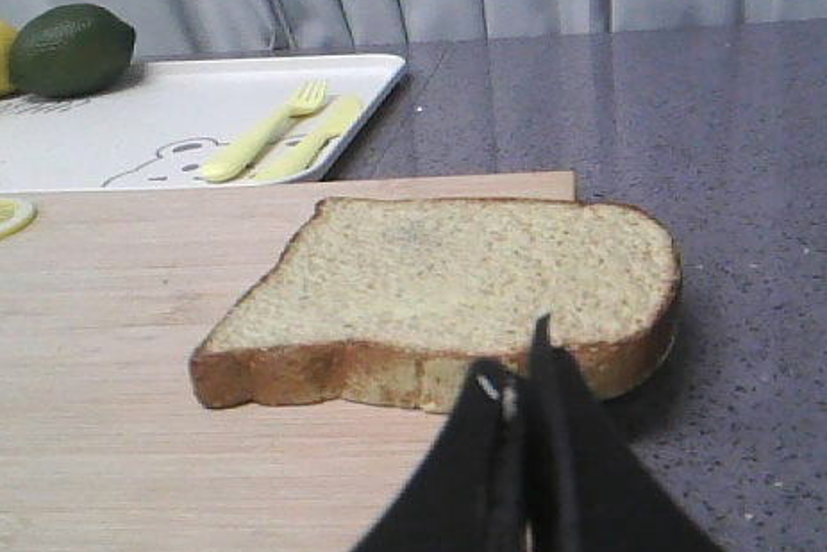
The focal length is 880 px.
The lateral correction needed for the light wooden cutting board at (x=106, y=499) is to the left.
The forward offset of the light wooden cutting board at (x=106, y=499) from the gripper's fingertips along the gripper's pointing direction is 88 mm.
For the arm to point straight at the light wooden cutting board at (x=106, y=499), its up/down shift in the gripper's own frame is 87 mm down.
